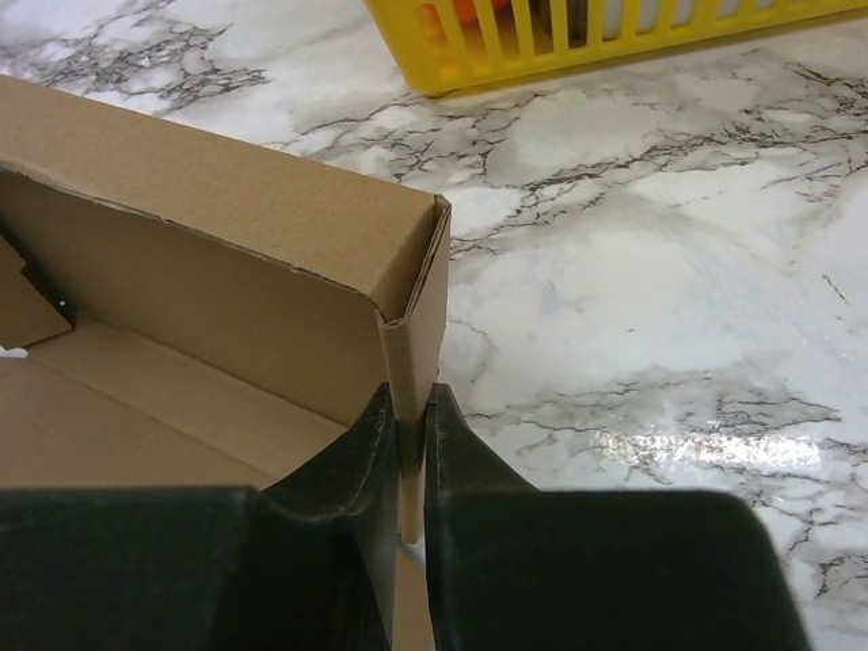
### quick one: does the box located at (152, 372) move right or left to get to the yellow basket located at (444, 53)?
Right.

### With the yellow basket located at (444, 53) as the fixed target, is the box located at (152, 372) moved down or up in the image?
Up.

